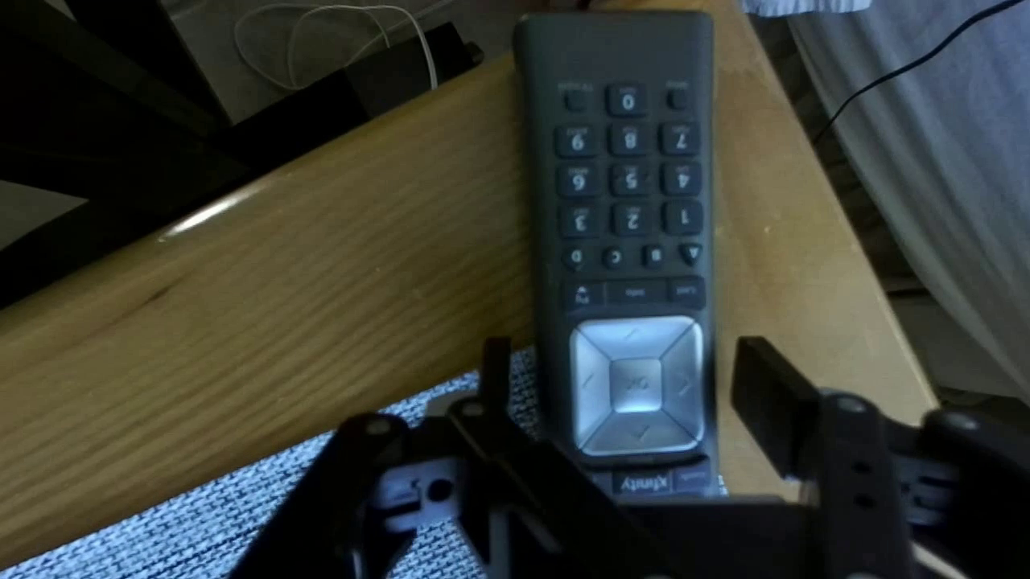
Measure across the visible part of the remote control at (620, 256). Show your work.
Real size ≈ 4.6 cm
Edge pixels: (534, 259), (713, 254)
Size in the image = √((713 - 534)² + (259 - 254)²) = 179 px
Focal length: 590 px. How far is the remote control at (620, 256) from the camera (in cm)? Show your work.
Depth = focal length · real size / size in the image = 590 · 4.6 / 179 = 15.2 cm
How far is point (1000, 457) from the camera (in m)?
0.10
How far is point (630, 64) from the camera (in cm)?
14.9
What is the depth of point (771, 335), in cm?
18.1
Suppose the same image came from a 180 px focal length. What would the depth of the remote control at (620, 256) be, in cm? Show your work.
Depth = focal length · real size / size in the image = 180 · 4.6 / 179 = 4.6 cm
